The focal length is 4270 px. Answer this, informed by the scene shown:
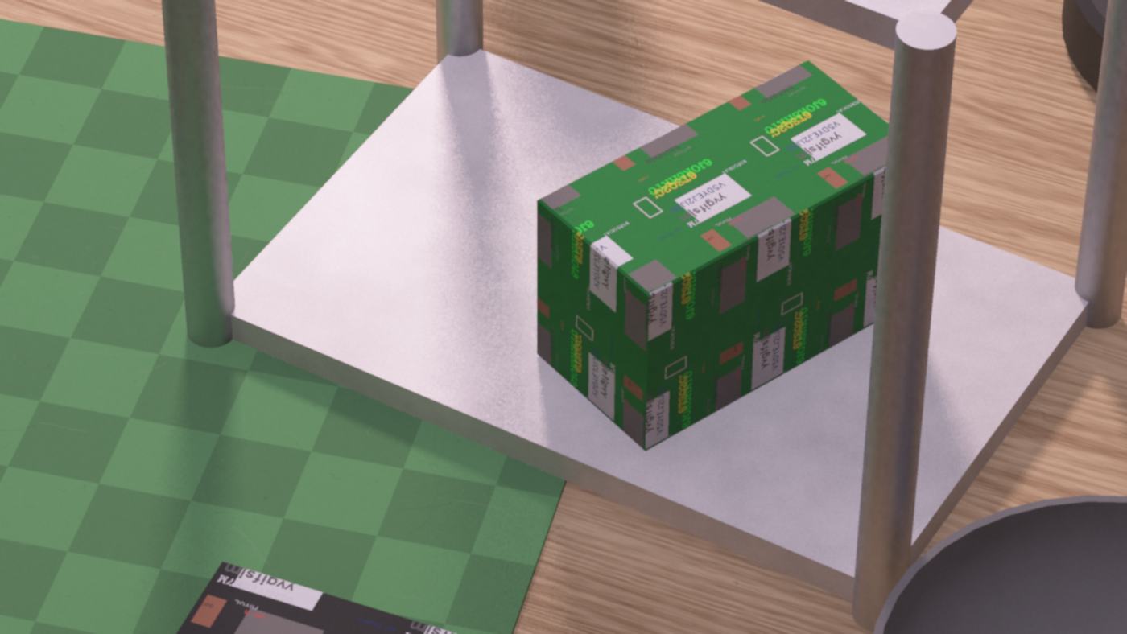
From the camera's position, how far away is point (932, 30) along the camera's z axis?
1262 millimetres

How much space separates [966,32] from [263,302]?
0.314 meters

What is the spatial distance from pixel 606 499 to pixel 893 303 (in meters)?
0.187

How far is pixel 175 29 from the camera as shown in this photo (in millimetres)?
1428

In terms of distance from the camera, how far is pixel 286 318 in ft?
4.996

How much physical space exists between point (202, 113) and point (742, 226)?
0.188 m

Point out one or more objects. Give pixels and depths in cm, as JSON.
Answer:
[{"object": "box", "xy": [714, 254], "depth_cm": 143.8}]

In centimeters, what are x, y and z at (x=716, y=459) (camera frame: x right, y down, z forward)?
(5.3, 4.9, 147.2)

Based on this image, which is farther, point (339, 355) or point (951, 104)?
point (951, 104)

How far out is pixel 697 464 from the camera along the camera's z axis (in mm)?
1471

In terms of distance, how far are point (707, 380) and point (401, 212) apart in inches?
6.05

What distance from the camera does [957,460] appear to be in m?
1.473

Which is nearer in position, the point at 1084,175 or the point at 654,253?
the point at 654,253

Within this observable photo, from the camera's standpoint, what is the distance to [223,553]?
1456 mm

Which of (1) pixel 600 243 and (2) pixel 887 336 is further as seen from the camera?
(1) pixel 600 243

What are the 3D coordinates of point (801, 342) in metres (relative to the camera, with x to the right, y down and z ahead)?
(0.083, 0.009, 1.498)

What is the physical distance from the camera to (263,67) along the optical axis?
1641 millimetres

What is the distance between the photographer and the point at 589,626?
1436mm
